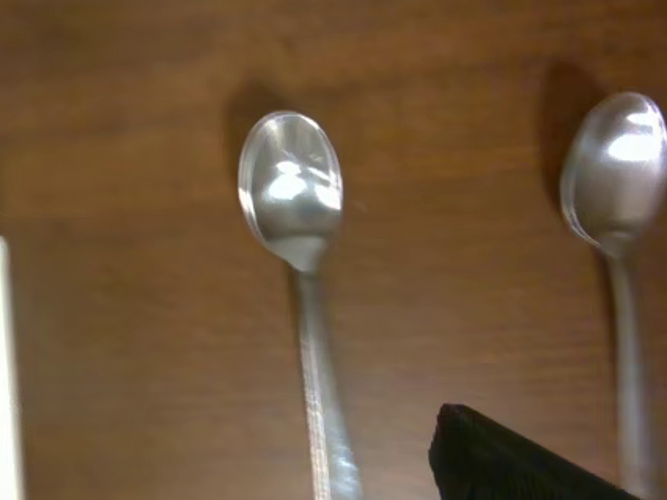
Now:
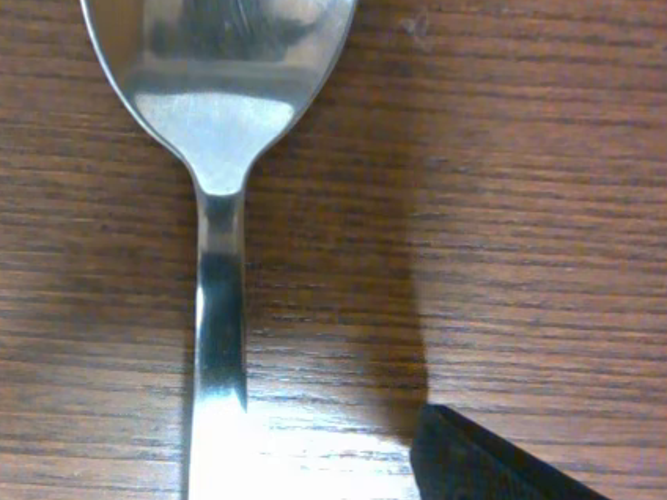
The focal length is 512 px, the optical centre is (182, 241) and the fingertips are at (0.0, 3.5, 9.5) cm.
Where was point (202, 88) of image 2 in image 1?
[290, 236]
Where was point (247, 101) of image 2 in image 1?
[308, 238]
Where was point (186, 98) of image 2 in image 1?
[284, 240]
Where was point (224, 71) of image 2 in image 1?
[298, 229]
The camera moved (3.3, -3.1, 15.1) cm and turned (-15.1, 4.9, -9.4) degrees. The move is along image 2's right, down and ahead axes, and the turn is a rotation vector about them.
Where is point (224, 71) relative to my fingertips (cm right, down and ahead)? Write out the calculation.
In image 1: (298, 229)
Lens distortion: small
Corrected for the turn = (298, 229) rotated by (15.1, -4.9, 9.4) degrees = (268, 108)
Disparity in x = 268 - 224 = 44 px
Pixels from centre = 268 - 182 = 86 px
Depth = (focal length * move right - pixels from centre * move ahead) / disparity = (512 * 3.3 - 86 * 15.1) / 44 = (1689.6 - 1298.6) / 44 = 391 / 44 = 8.9 cm
Right of the camera = (x - centre x) * depth / focal length = (224 - 182) * 8.9 / 512 = 0.7 cm
Down from the camera = (y - centre y) * depth / focal length = (71 - 241) * 8.9 / 512 = -3.0 cm
Offset = (right, down, depth) - fingertips = (0.7, -3.0, 8.9) - (0.0, 3.5, 9.5) = (0.7, -6.5, -0.6) cm
Would the fingertips close on that exact spot? no
